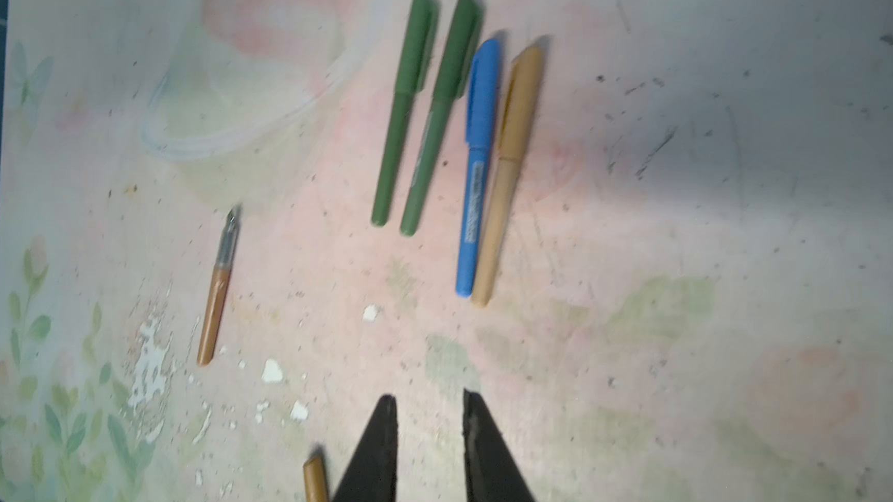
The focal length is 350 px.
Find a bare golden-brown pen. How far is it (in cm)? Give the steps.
Position in the image: (229, 234)
Endpoints: (203, 365), (235, 206)
Size in pixels = √((235 - 203)² + (365 - 206)²) = 162 px
Real size ≈ 12.6 cm
Depth = focal length · real size / size in pixels = 350 · 12.6 / 162 = 27.2 cm
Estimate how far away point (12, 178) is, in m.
0.438
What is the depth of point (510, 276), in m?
0.202
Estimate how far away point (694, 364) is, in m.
0.168
